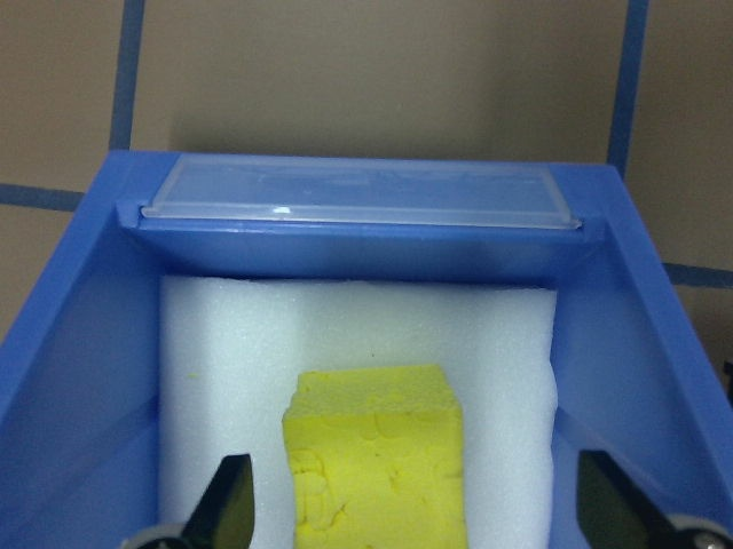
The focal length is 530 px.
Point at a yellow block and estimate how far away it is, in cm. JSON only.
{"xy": [378, 458], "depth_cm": 16.8}
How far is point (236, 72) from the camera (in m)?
0.253
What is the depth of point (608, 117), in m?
0.254
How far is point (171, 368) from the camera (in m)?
0.224
